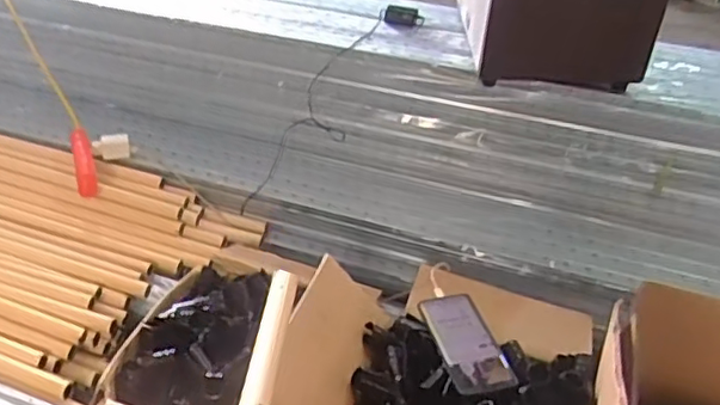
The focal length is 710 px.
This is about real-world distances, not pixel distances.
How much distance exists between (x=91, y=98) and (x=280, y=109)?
0.42 m

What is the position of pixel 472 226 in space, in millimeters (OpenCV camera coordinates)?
(200, 43, 1355)

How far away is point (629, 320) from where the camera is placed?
90.8 cm

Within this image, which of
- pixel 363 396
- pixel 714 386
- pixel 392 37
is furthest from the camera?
pixel 392 37

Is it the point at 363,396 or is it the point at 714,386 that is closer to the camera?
the point at 363,396

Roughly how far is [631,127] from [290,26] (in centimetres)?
63.8

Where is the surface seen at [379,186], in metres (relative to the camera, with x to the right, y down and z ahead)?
(0.033, -0.031, 1.411)

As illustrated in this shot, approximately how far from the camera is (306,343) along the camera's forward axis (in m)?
0.91

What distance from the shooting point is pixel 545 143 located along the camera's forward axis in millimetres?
1372

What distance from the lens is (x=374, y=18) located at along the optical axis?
4.731 ft

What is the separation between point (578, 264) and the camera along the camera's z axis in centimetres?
129.9

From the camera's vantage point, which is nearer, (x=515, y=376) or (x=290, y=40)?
(x=515, y=376)

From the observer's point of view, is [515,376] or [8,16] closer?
[515,376]

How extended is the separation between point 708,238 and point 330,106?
713 mm

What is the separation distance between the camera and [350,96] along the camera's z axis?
137.6 centimetres

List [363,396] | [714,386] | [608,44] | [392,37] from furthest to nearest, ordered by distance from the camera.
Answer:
[392,37]
[608,44]
[714,386]
[363,396]

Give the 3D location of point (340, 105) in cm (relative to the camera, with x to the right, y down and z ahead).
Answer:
(-4.0, -18.7, 138.5)

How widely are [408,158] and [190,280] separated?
532 millimetres

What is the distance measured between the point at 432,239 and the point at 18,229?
2.475 feet

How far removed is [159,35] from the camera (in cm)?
138.4

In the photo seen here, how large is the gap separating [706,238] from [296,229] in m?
0.73

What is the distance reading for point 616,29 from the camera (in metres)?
1.25

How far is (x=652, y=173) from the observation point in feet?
4.42
